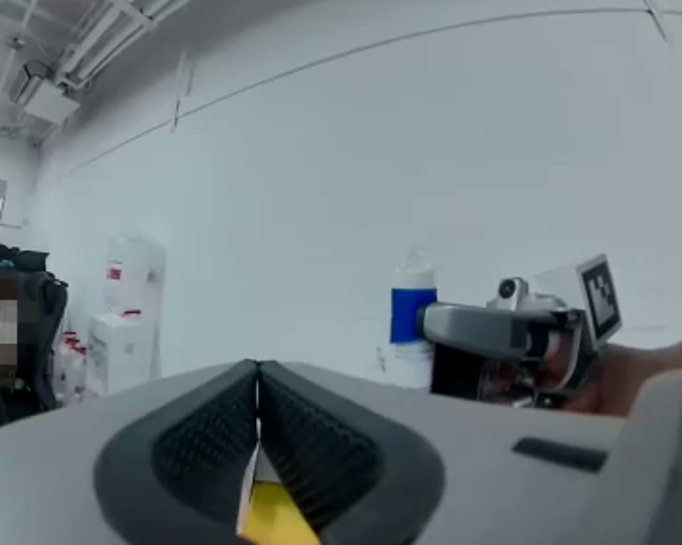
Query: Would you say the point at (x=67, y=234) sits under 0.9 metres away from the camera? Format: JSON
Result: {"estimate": false}
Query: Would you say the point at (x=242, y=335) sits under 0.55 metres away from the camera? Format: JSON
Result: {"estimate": false}
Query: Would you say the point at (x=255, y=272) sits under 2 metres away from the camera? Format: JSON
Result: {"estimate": true}
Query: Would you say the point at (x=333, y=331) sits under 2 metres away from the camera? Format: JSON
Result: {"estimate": true}
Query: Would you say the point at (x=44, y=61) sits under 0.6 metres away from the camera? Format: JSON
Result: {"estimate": false}
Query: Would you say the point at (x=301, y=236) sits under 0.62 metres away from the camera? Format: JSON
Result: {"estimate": false}
